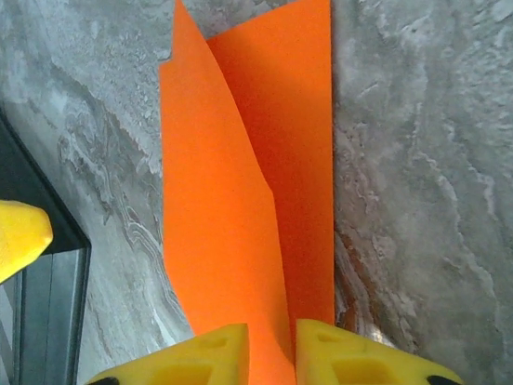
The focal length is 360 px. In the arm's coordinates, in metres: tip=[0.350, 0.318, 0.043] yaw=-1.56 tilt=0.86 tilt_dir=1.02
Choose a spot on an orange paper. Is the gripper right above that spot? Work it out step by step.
Orange paper: pixel (245, 94)
Spot straight below the gripper: (322, 317)
Error right in the image ≈ -0.028 m
Error up in the image ≈ 0.071 m
Image right, in the arm's axes = (cos(yaw), sin(yaw)) = (cos(-1.56), sin(-1.56)) = (0.011, -1.000)
Image up, in the arm's axes = (-sin(yaw), cos(yaw)) = (1.000, 0.011)
Move = error right × image right + error up × image up = -0.028 × (0.011, -1.000) + 0.071 × (1.000, 0.011) = (0.071, 0.029) m
Target = tip + move = (0.350, 0.318) + (0.071, 0.029) = (0.421, 0.347) m
Length of the move = √(0.071² + 0.029²) = 0.077 m
Lined up (within 0.02 m)? 0.077 ≥ 0.02, so no
